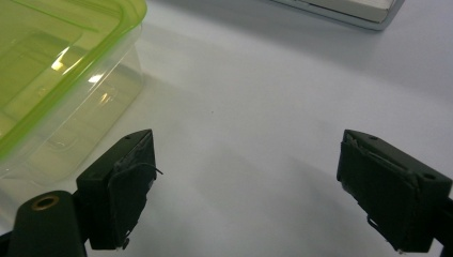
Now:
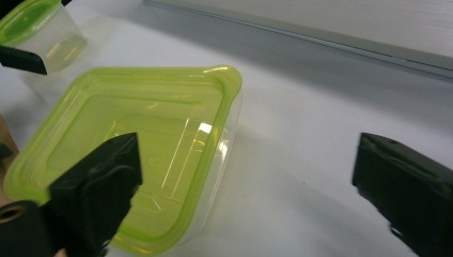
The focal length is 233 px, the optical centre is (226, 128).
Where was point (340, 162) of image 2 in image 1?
[249, 92]
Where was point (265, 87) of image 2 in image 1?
[180, 27]
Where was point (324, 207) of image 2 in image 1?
[232, 133]
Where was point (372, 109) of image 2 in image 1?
[279, 46]
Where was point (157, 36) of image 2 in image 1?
out of view
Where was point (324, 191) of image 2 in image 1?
[233, 119]
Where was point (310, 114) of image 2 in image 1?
[223, 51]
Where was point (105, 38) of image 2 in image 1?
out of view
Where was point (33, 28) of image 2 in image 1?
out of view
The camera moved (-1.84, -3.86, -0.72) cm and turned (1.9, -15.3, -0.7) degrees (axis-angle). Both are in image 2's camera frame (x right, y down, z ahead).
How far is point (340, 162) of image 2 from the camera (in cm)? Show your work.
Match in image 1: (249, 92)
Lens distortion: small
With the camera's turn undone = (249, 92) rotated by (-1.9, 15.3, 0.7) degrees = (315, 99)
Shift in y = 99 - 162 = -63 px
Pixels from centre = 99 - 128 = -29 px
Depth = (focal length · move down - pixels from centre · move ahead) / shift = (233 · (-3.86) - (-29) · (-0.72)) / (-63) = (-899.38 - 20.88) / (-63) = -920.26 / (-63) = 14.6 cm
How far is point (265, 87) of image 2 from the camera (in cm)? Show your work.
Match in image 1: (180, 27)
Lens distortion: small
With the camera's turn undone = (180, 27) rotated by (-1.9, 15.3, 0.7) degrees = (244, 37)
Shift in y = 37 - 87 = -50 px
Pixels from centre = 37 - 128 = -91 px
Depth = (focal length · move down - pixels from centre · move ahead) / shift = (233 · (-3.86) - (-91) · (-0.72)) / (-50) = (-899.38 - 65.52) / (-50) = -964.9 / (-50) = 19.3 cm
